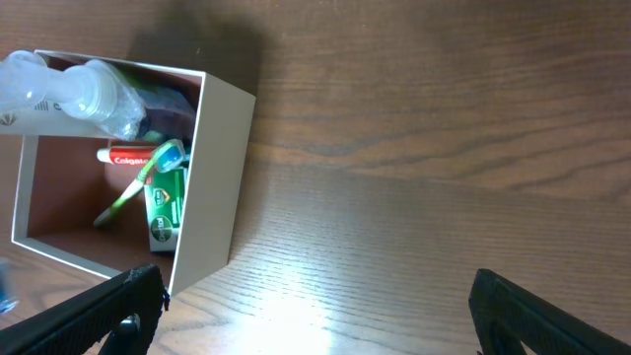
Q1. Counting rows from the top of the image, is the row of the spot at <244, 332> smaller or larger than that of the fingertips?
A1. larger

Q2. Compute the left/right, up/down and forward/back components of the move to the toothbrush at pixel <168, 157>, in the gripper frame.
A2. left by 142 mm; down by 41 mm; forward by 218 mm

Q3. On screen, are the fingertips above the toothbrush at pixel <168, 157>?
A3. no

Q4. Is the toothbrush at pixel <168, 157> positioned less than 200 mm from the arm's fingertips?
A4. no

